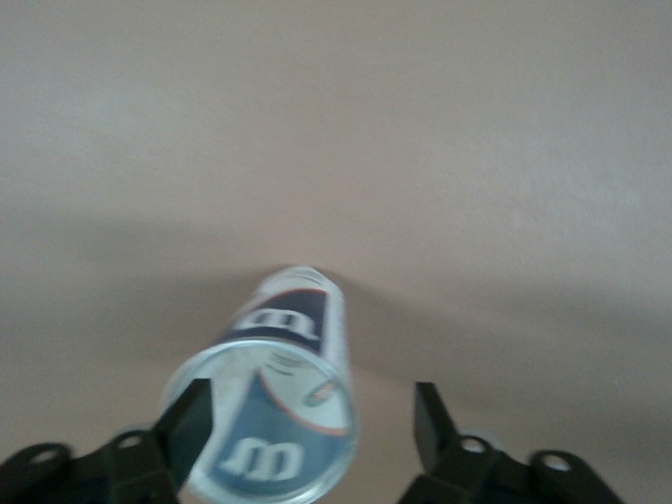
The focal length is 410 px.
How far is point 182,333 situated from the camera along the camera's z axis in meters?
0.37

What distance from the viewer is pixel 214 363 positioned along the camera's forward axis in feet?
0.55

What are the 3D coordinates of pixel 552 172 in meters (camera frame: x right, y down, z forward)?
(0.188, -0.074, 0.356)

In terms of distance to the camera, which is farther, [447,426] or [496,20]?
[496,20]

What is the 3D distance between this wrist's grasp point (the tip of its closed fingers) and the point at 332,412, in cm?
3.1

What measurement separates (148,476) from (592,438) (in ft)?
1.42

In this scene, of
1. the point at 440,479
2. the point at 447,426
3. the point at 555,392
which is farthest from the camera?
the point at 555,392

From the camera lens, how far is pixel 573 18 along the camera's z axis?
1.115ft

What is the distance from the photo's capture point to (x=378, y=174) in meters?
0.35

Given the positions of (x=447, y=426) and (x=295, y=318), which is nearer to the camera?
(x=447, y=426)

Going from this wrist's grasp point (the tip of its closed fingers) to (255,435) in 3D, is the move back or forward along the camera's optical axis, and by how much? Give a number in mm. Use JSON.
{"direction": "forward", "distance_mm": 21}

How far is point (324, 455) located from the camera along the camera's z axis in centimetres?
18.1

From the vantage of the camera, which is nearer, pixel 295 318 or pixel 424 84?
pixel 295 318

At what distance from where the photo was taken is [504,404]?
1.256 feet

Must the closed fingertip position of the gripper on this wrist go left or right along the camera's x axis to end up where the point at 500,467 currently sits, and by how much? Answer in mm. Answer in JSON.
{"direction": "right", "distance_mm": 52}

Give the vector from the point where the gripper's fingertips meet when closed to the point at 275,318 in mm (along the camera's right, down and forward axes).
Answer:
(-20, -33, 28)

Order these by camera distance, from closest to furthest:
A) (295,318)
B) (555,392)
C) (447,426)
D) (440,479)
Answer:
(440,479) → (447,426) → (295,318) → (555,392)

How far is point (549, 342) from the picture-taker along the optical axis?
376 millimetres

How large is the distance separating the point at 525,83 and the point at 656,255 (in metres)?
0.20

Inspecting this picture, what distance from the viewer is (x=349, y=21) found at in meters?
0.34

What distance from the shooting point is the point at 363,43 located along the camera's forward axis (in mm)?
341

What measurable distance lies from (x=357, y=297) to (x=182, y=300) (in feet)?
0.52

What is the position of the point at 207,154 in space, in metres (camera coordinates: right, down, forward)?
(-0.114, -0.088, 0.350)

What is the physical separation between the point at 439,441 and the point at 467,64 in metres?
0.33

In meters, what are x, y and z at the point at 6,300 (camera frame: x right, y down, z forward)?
(-0.302, 0.040, 0.366)

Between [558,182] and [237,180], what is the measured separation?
282 mm

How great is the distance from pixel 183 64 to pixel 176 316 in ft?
0.72
